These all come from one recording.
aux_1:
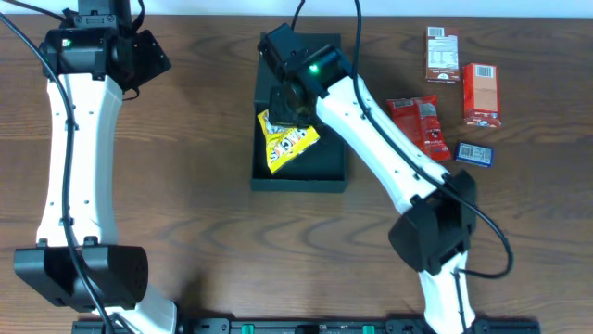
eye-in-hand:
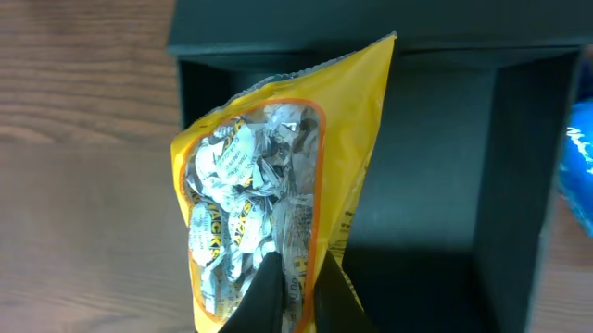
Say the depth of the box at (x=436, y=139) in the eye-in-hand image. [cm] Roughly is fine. 22 centimeters
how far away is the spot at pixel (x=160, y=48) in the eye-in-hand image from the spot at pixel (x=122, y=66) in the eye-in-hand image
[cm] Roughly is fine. 4 centimeters
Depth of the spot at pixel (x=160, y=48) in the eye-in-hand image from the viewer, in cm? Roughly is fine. 24 centimeters
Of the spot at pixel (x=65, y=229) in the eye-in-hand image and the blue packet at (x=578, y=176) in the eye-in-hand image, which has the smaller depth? the blue packet at (x=578, y=176) in the eye-in-hand image
